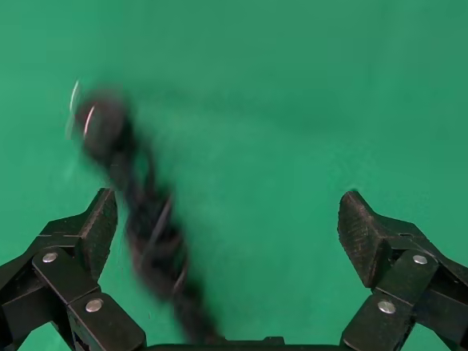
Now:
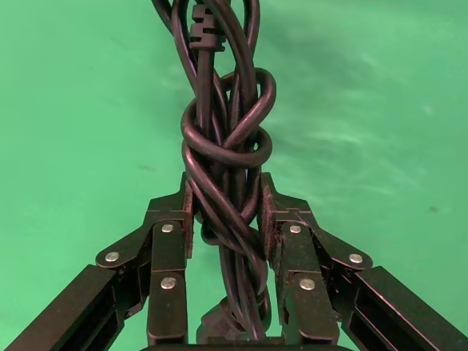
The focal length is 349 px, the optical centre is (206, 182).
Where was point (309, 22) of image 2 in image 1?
[180, 135]
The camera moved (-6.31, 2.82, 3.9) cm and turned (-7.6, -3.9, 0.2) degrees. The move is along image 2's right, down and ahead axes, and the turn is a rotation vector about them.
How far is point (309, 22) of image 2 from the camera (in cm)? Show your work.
In image 1: (180, 135)
Lens distortion: small
Without the rotation = (180, 135) rotated by (7.6, 3.9, -0.2) degrees = (203, 87)
Shift in x = 203 - 309 = -106 px
Pixels from centre = 203 - 206 = -3 px
Depth = (focal length · move right - pixels from centre · move ahead) / shift = (349 · (-6.31) - (-3) · 3.9) / (-106) = (-2202.19 - (-11.7)) / (-106) = -2190.49 / (-106) = 20.7 cm
